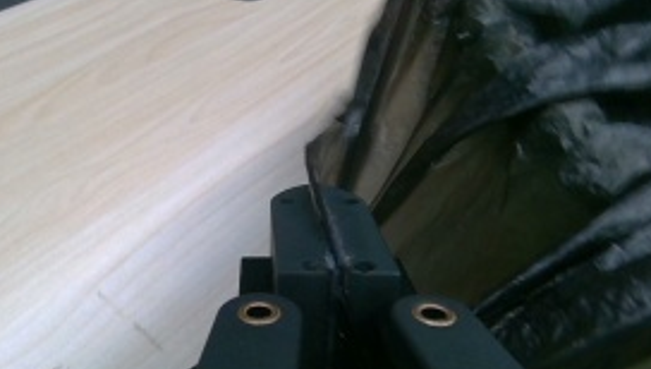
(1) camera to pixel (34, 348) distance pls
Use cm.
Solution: ~23cm.
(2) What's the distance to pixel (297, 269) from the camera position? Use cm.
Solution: ~8cm.
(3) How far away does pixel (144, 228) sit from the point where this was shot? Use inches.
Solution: ~11in.
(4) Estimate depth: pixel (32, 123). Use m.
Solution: ~0.31m.
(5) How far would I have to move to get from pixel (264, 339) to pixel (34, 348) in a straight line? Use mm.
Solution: ~213mm.
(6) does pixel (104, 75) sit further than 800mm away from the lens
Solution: No.
